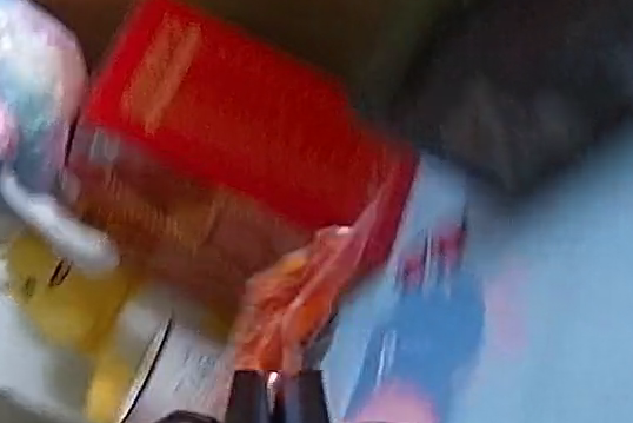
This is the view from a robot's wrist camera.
<question>Would the red box at pixel x=210, y=153 have to move leftward in the picture to reach its centre?</question>
<answer>no</answer>
<question>Was the camera aimed too far left to have the red box at pixel x=210, y=153 centred?</question>
<answer>no</answer>
